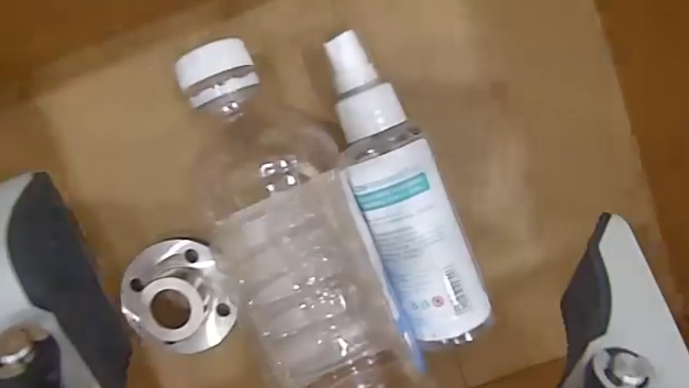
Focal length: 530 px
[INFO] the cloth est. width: not visible
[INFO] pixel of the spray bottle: (404, 202)
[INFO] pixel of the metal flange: (179, 305)
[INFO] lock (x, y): no lock in view
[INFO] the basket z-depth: no basket visible
